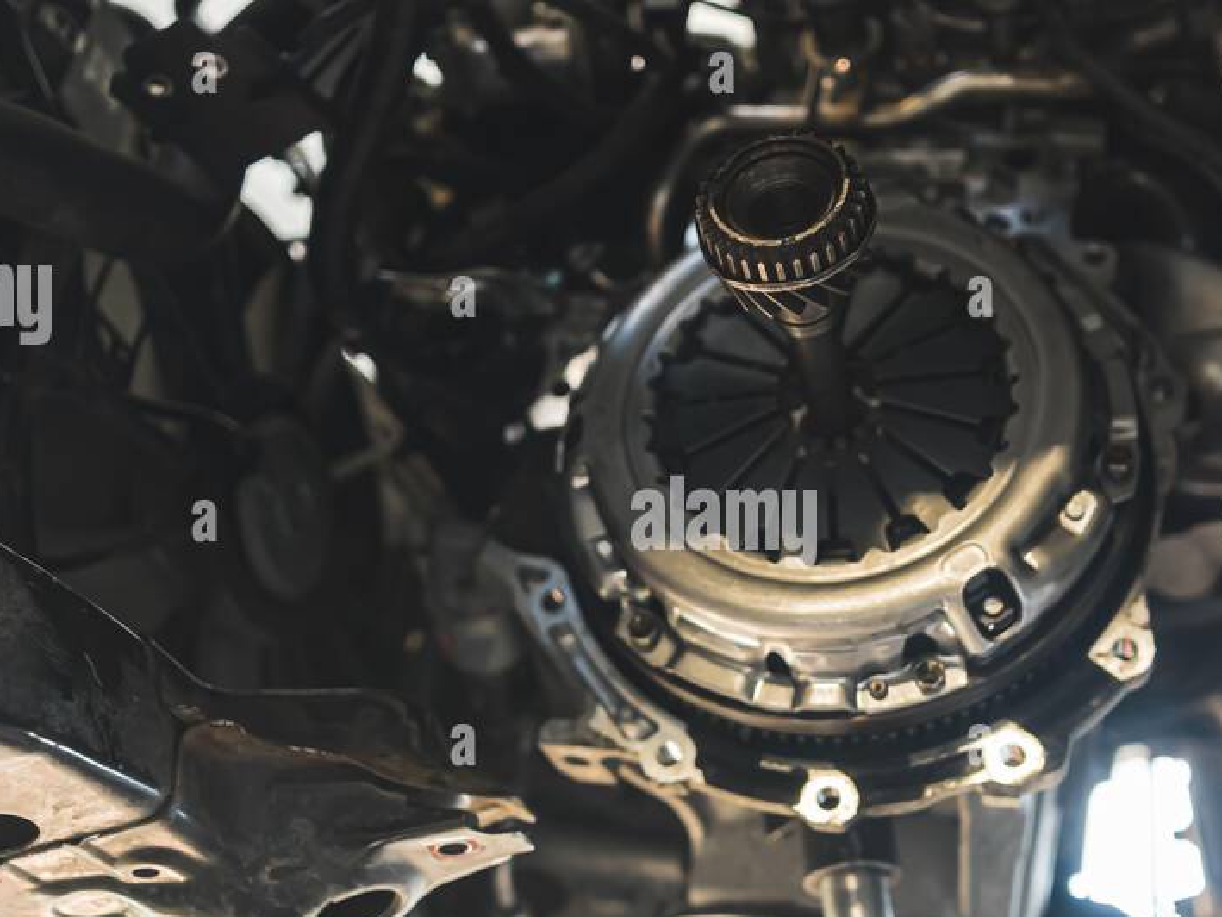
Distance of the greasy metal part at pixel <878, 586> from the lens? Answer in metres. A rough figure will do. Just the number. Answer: 1.1
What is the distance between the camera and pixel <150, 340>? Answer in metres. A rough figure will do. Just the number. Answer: 1.2
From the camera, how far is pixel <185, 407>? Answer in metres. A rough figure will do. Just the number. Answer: 1.2
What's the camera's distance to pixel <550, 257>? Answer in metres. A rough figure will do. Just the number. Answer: 1.3
